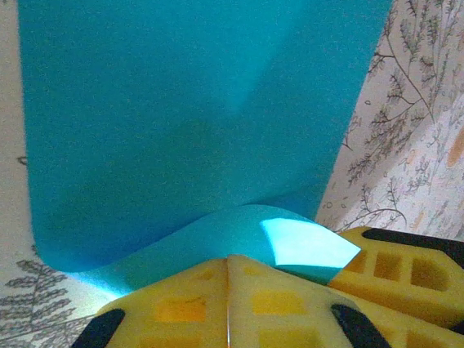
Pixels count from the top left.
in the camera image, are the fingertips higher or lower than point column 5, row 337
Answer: higher
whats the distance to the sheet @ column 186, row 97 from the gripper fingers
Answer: 5.3 cm
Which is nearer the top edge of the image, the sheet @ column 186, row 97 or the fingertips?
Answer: the sheet @ column 186, row 97
